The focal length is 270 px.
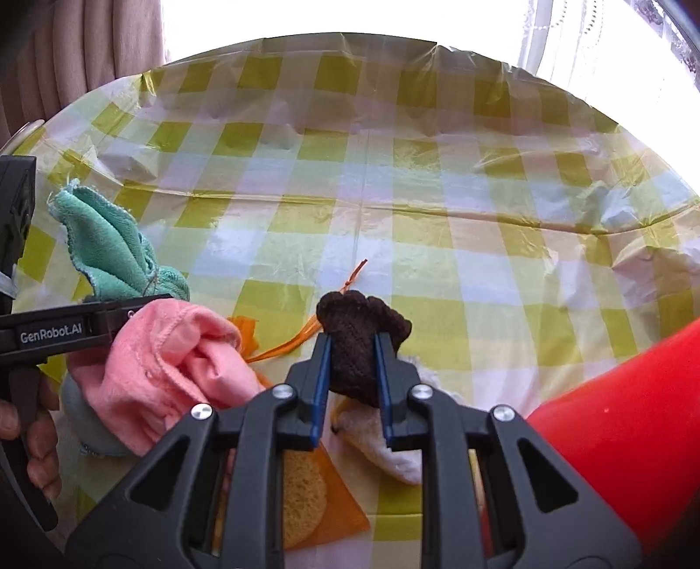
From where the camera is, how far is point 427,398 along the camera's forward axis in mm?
72

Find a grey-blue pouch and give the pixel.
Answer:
(81, 412)

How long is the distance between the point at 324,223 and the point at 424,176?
0.130m

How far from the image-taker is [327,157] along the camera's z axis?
0.960 feet

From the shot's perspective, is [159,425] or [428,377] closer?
[159,425]

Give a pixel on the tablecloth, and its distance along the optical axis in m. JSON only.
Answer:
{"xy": [437, 244], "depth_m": 0.227}

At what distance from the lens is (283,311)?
18.2 centimetres

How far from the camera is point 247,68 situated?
0.904 feet

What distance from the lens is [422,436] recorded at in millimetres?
63

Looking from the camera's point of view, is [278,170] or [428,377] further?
[278,170]

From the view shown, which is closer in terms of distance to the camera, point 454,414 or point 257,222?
point 454,414

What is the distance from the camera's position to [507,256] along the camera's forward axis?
0.221 m

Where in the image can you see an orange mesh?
(345,512)

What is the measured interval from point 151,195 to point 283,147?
176 millimetres

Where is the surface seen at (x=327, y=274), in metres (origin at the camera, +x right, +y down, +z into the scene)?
(-0.020, 0.002, 0.203)

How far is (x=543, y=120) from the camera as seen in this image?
10.55 inches

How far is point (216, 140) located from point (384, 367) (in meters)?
0.342

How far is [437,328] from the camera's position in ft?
0.581

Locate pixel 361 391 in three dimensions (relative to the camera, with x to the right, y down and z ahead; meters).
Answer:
(0.003, 0.050, 0.106)

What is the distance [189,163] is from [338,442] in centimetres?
33.7
